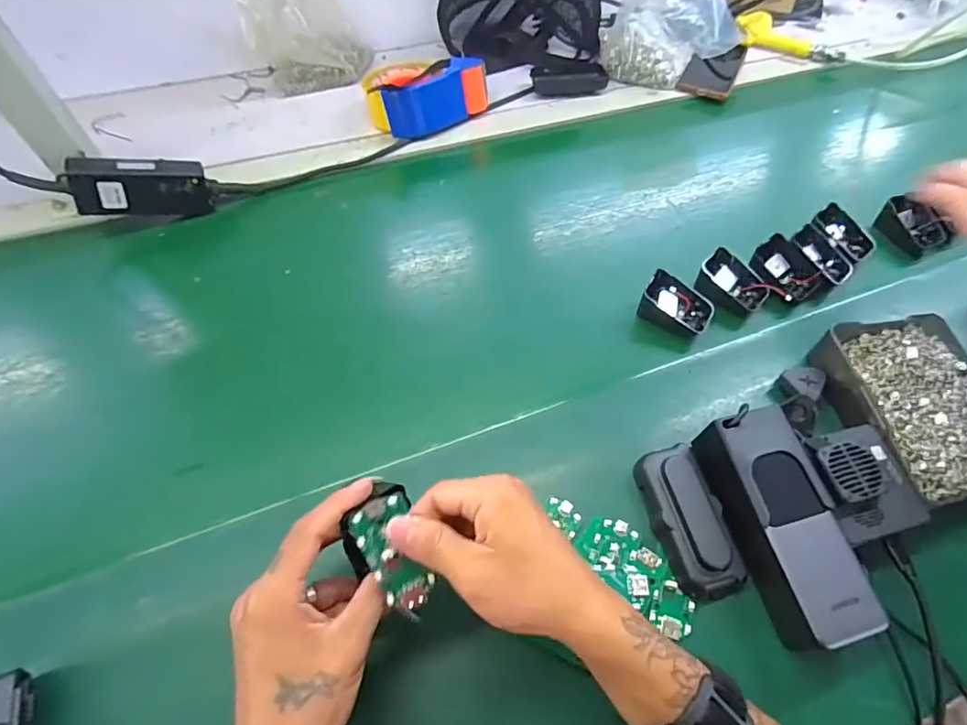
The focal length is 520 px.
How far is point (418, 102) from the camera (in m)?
0.650
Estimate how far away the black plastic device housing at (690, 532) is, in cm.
39.0
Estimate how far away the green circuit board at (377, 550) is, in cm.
30.1
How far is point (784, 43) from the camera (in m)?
0.818
